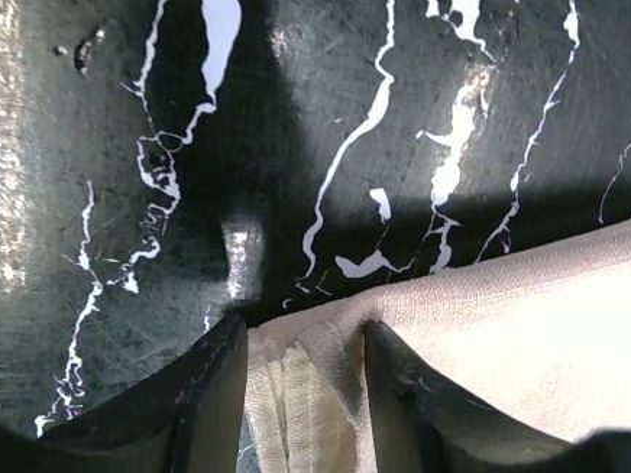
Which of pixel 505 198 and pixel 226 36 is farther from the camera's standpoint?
pixel 505 198

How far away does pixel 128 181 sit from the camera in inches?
5.54

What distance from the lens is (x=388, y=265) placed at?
172 millimetres

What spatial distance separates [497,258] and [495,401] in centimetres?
5.6

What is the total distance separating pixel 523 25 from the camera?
147mm

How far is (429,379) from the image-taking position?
9.9cm

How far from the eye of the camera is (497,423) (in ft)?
0.261

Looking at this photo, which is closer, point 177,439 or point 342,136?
point 177,439

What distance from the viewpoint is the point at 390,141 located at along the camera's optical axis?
6.02 inches

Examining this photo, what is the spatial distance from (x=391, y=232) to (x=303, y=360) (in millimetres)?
45

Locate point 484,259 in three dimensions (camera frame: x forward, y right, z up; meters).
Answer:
(0.181, 0.054, -0.007)

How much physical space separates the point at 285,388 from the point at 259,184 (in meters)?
0.060

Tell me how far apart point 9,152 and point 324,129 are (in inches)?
2.97

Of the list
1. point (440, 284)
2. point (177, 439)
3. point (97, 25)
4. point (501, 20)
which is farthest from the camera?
point (440, 284)

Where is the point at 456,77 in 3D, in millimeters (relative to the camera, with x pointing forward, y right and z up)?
(149, 37, 42)

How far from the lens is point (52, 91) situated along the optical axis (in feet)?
0.416

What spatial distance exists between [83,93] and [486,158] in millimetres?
108

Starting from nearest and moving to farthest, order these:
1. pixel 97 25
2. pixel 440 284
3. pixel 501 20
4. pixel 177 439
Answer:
pixel 177 439 < pixel 97 25 < pixel 501 20 < pixel 440 284

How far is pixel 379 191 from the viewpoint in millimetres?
159

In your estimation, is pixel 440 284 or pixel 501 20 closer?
pixel 501 20

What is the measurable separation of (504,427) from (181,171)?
9.9cm

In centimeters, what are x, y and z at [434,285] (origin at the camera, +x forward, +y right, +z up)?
(16.5, 3.5, -1.5)

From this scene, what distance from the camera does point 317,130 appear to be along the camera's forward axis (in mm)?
147
